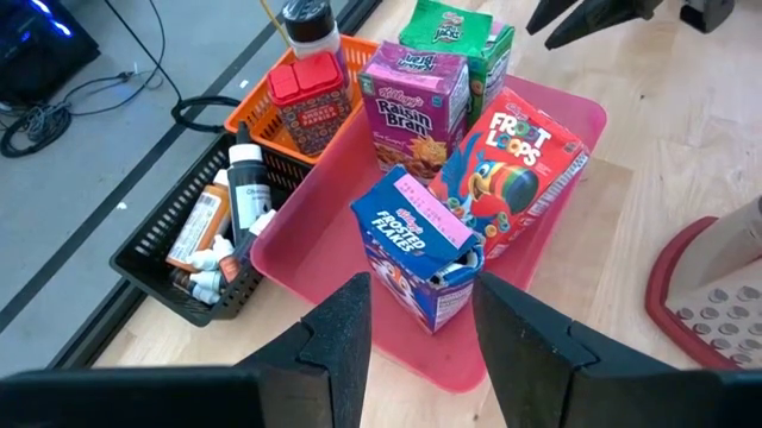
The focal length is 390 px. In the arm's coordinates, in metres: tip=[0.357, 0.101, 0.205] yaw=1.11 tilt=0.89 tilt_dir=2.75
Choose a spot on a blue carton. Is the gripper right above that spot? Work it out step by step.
Blue carton: at (424, 243)
Spot straight below the gripper: (424, 386)
Offset right in the image ≈ 0.004 m
Offset up in the image ≈ 0.058 m
Image right, in the arm's axes = (cos(yaw), sin(yaw)) = (cos(1.11), sin(1.11)) = (0.445, 0.896)
Image up, in the arm's axes = (-sin(yaw), cos(yaw)) = (-0.896, 0.445)
Move = offset right · image right + offset up · image up = 0.004 · (0.445, 0.896) + 0.058 · (-0.896, 0.445) = (-0.050, 0.029) m
New position = tip + move = (0.357, 0.101) + (-0.050, 0.029) = (0.307, 0.130) m
Length of the move = √((-0.050)² + 0.029²) = 0.058 m
Lined up (within 0.02 m)? 0.058 ≥ 0.02, so no
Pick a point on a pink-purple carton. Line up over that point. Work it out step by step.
Pink-purple carton: at (410, 101)
Spot straight below the gripper: (424, 386)
Offset right in the image ≈ 0.000 m
Offset up in the image ≈ 0.174 m
Image right, in the arm's axes = (cos(yaw), sin(yaw)) = (cos(1.11), sin(1.11)) = (0.445, 0.896)
Image up, in the arm's axes = (-sin(yaw), cos(yaw)) = (-0.896, 0.445)
Move = offset right · image right + offset up · image up = 0.000 · (0.445, 0.896) + 0.174 · (-0.896, 0.445) = (-0.156, 0.077) m
New position = tip + move = (0.357, 0.101) + (-0.156, 0.077) = (0.201, 0.178) m
Length of the move = √((-0.156)² + 0.077²) = 0.174 m
Lined up before moving (within 0.02 m)? 0.174 ≥ 0.02, so no
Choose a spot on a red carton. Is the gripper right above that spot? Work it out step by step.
Red carton: at (513, 167)
Spot straight below the gripper: (424, 386)
Offset right in the image ≈ 0.071 m
Offset up in the image ≈ 0.132 m
Image right, in the arm's axes = (cos(yaw), sin(yaw)) = (cos(1.11), sin(1.11)) = (0.445, 0.896)
Image up, in the arm's axes = (-sin(yaw), cos(yaw)) = (-0.896, 0.445)
Move = offset right · image right + offset up · image up = 0.071 · (0.445, 0.896) + 0.132 · (-0.896, 0.445) = (-0.087, 0.122) m
New position = tip + move = (0.357, 0.101) + (-0.087, 0.122) = (0.270, 0.223) m
Length of the move = √((-0.087)² + 0.122²) = 0.150 m
Lined up (within 0.02 m)? 0.150 ≥ 0.02, so no
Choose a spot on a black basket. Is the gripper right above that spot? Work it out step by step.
Black basket: at (179, 257)
Spot straight below the gripper: (424, 386)
Offset right in the image ≈ -0.201 m
Offset up in the image ≈ 0.098 m
Image right, in the arm's axes = (cos(yaw), sin(yaw)) = (cos(1.11), sin(1.11)) = (0.445, 0.896)
Image up, in the arm's axes = (-sin(yaw), cos(yaw)) = (-0.896, 0.445)
Move = offset right · image right + offset up · image up = -0.201 · (0.445, 0.896) + 0.098 · (-0.896, 0.445) = (-0.177, -0.136) m
New position = tip + move = (0.357, 0.101) + (-0.177, -0.136) = (0.180, -0.035) m
Length of the move = √((-0.177)² + (-0.136)²) = 0.223 m
Lined up (within 0.02 m)? 0.223 ≥ 0.02, so no
